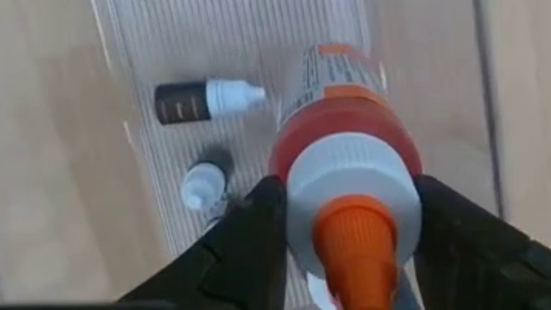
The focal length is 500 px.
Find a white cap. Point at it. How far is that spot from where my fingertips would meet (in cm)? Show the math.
Where the fingertips would meet: pixel (348, 210), depth ≈ 10.9 cm
White cap: pixel (202, 185), depth ≈ 20.9 cm
Ahead = object depth - fingertip depth = 20.9 - 10.9 = 10.0 cm
Right of the fingertips ≈ -5.1 cm
Down from the fingertips ≈ 0.7 cm
Straight-line distance = √(ahead² + right² + down²) = √(10.0² + (-5.1)² + 0.7²) = 11.2 cm
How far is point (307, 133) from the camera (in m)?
0.110
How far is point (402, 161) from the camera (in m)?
0.102
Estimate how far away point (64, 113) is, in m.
0.243
